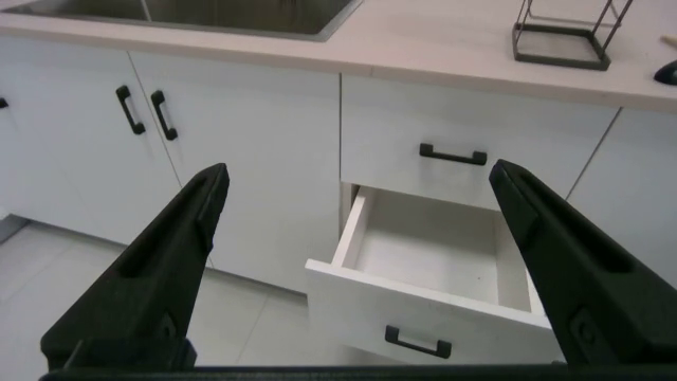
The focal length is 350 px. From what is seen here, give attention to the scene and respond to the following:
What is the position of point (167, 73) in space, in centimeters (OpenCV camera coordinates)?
(-29.2, -21.5, 59.6)

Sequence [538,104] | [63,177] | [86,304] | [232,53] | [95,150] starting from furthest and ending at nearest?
[63,177] > [95,150] > [232,53] > [538,104] > [86,304]

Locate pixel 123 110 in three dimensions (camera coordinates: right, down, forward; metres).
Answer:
(-0.423, -0.175, 0.687)

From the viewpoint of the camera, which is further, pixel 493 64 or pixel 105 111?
pixel 105 111

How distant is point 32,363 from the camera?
3.005 ft

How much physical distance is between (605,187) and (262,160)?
56.6 centimetres

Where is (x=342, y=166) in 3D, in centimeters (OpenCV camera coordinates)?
(0.9, -5.7, 62.6)

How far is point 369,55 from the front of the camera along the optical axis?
503 mm

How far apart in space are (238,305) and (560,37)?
3.187 feet

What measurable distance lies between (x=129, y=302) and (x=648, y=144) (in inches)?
23.93

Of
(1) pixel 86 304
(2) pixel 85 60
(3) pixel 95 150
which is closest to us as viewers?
(1) pixel 86 304

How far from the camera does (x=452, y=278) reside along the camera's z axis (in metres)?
0.697

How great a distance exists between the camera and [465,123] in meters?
0.511

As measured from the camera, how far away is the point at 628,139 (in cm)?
46.4

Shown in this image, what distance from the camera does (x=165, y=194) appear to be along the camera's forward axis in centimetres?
82.2

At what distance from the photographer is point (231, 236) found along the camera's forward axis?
33.75 inches

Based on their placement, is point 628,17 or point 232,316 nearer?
point 628,17

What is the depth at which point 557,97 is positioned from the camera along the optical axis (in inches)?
17.29

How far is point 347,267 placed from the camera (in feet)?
2.047

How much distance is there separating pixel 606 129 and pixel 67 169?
1120 mm

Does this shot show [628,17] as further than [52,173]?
No

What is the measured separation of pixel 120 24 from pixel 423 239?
723 millimetres

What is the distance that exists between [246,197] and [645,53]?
2.380 feet
